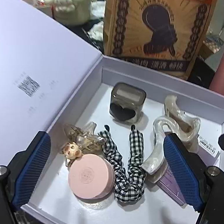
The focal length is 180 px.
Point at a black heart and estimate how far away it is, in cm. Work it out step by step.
Pixel: (123, 112)
Edges: (110, 109), (132, 117)
Apparent size = sqrt((132 - 110)^2 + (117 - 109)^2) = 23 px
True size: about 3.2 cm
Depth = focal length * true size / apparent size = 180 * 3.2 / 23 = 25.0 cm
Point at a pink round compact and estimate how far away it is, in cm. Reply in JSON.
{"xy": [91, 176], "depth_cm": 16.7}
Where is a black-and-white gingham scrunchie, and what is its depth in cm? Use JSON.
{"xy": [129, 169], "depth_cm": 18.6}
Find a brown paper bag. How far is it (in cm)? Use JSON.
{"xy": [161, 5], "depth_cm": 21.1}
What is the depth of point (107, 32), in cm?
24.7
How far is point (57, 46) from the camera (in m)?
0.228
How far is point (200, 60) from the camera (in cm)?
36.0
